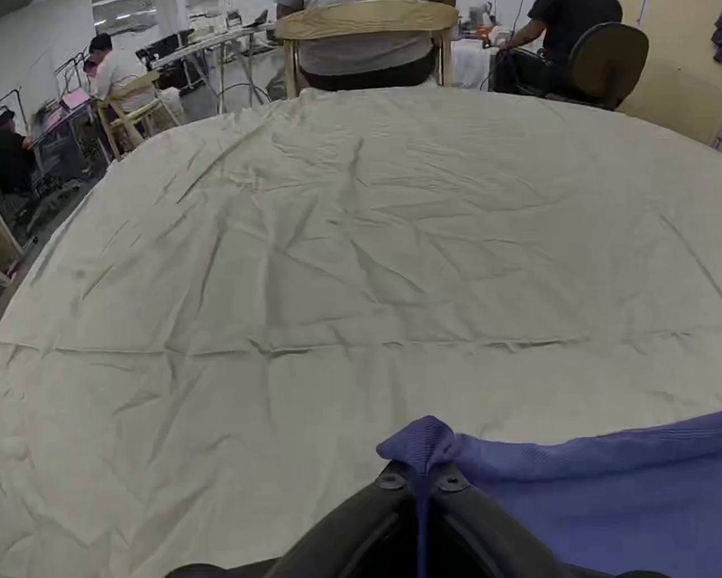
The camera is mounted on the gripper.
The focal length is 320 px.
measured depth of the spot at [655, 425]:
0.135 m
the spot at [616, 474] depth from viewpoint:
0.120 m
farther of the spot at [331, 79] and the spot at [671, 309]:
the spot at [331, 79]
